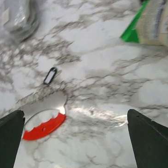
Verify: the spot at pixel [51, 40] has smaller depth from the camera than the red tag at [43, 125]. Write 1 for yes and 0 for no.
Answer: 0
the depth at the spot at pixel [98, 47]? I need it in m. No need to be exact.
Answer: Roughly 0.39 meters.
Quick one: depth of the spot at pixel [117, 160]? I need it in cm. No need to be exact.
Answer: 30 centimeters.
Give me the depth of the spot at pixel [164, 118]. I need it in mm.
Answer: Looks like 287 millimeters.
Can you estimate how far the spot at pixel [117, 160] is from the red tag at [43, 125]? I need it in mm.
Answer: Around 172 millimeters.
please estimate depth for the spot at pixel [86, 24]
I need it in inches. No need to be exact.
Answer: 17 inches from the camera.
